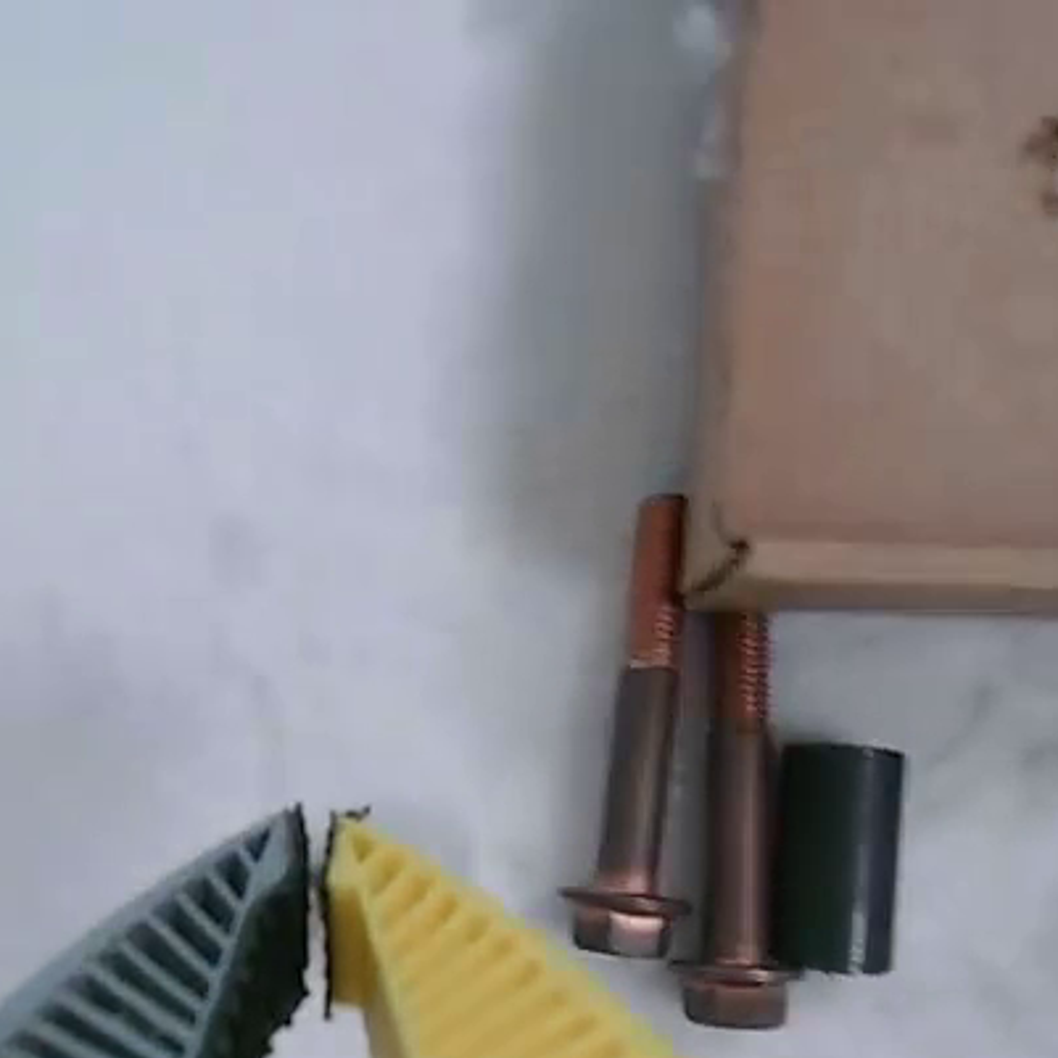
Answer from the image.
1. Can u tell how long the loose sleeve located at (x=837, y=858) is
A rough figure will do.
3 cm.
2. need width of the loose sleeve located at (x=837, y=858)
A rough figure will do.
2 cm.
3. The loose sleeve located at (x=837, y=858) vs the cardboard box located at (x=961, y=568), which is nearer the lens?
The cardboard box.
